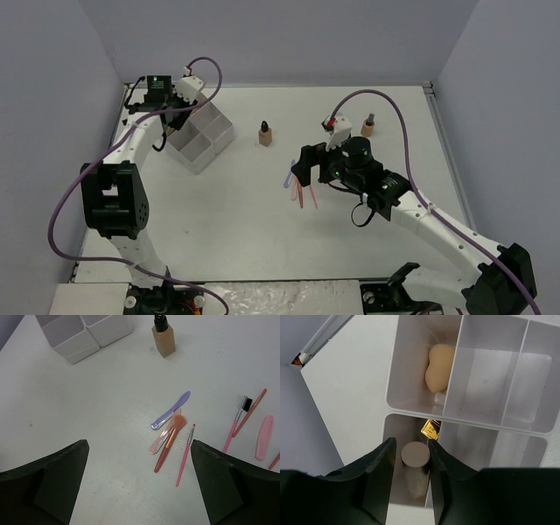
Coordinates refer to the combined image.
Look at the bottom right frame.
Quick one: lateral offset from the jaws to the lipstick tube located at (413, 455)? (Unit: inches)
Right by 0.1 in
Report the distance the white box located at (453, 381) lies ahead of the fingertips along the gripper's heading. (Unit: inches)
Around 1.7 in
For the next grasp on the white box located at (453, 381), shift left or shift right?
Right
